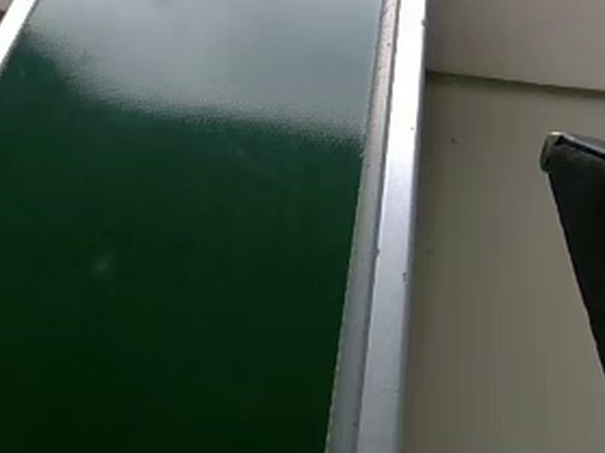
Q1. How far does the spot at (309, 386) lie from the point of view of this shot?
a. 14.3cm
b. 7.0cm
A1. a

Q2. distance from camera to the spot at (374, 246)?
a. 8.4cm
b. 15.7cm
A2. b

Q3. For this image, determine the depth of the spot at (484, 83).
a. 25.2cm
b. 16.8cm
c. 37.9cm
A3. a

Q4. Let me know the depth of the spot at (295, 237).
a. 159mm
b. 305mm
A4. a

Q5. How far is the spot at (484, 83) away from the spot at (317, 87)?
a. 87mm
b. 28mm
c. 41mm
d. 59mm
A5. a

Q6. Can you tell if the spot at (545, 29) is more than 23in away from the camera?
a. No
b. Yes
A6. a

